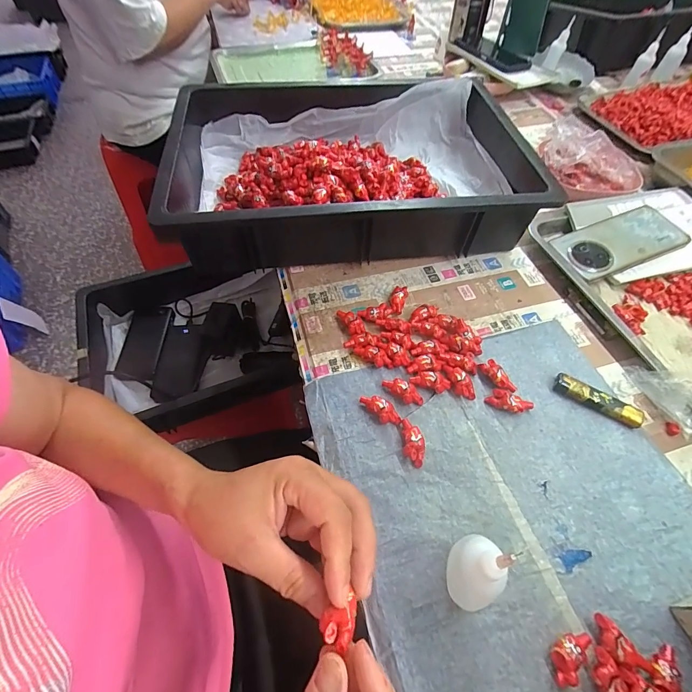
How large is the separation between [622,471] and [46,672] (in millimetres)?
421

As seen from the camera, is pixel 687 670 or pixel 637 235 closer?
pixel 687 670

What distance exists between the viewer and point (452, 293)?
1.457 feet

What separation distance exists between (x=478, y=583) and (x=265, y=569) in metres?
0.132

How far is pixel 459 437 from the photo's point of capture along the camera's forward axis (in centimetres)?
34.3

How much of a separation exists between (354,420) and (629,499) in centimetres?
24.5

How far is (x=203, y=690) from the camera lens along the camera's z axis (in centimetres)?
28.9

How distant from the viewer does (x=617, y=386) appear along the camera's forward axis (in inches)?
14.89

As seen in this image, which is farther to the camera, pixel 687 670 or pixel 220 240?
pixel 220 240

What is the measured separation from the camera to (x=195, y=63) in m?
0.980

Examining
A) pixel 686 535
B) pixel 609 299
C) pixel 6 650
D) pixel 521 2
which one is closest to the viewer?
pixel 6 650

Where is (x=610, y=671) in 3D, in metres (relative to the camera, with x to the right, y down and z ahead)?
(0.174, 0.214, 0.241)

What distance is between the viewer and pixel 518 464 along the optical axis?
32.9 cm

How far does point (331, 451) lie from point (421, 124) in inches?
21.22

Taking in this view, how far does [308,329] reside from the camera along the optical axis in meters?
0.409

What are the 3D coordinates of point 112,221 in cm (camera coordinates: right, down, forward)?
(-101.4, -54.0, 159.3)

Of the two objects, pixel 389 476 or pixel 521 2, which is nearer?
pixel 389 476

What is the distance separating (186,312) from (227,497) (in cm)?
59.3

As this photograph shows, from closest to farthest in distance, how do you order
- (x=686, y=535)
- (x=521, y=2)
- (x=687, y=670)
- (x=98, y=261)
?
(x=687, y=670)
(x=686, y=535)
(x=521, y=2)
(x=98, y=261)

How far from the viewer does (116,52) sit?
3.036 ft

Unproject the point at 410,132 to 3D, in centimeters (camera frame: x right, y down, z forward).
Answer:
(10.6, -34.8, 59.7)

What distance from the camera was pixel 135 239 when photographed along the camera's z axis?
1.387 m

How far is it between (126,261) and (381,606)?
159.4 centimetres
